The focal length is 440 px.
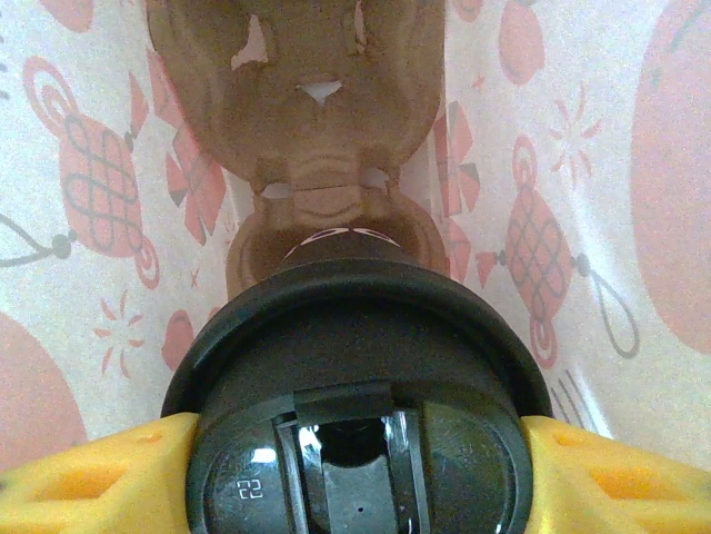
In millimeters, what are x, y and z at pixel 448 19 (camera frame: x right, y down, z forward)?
(35, -93, 161)

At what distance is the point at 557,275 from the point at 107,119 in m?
0.128

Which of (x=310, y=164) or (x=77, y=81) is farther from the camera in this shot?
(x=310, y=164)

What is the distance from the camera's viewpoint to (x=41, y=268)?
0.088m

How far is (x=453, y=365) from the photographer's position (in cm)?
7.7

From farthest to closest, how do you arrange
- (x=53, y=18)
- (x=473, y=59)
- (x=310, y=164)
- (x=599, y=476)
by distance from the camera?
(x=310, y=164), (x=473, y=59), (x=53, y=18), (x=599, y=476)

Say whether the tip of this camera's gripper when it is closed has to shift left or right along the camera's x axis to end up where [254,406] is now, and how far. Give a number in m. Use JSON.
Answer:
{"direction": "left", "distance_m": 0.017}

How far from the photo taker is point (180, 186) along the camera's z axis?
0.162 meters

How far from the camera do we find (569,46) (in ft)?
0.308

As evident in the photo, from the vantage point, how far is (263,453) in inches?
2.93

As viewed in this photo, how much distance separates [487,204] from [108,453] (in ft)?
0.441

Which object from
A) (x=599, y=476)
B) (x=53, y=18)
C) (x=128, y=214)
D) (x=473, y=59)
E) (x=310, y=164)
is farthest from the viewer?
(x=310, y=164)

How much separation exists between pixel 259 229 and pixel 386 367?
0.463 feet

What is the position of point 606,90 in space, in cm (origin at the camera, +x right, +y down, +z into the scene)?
(4.9, -3.5, 8.4)

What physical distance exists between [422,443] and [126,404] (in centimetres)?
8.0

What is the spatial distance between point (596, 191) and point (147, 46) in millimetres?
144

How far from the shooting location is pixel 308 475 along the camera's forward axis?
75 millimetres

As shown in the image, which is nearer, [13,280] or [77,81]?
[13,280]

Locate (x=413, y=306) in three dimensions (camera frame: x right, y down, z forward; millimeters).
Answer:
(12, 7, 88)

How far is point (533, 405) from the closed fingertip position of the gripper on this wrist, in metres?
0.039

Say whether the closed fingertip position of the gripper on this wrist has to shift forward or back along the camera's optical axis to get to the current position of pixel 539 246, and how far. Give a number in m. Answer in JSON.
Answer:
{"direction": "forward", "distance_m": 0.030}

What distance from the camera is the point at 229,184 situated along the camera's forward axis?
214 millimetres

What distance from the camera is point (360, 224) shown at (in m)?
0.199

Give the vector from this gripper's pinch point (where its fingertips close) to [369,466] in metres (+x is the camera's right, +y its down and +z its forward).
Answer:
(0.002, -0.003, -0.020)

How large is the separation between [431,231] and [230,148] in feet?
0.322

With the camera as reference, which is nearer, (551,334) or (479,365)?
(479,365)

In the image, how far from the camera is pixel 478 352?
0.088m
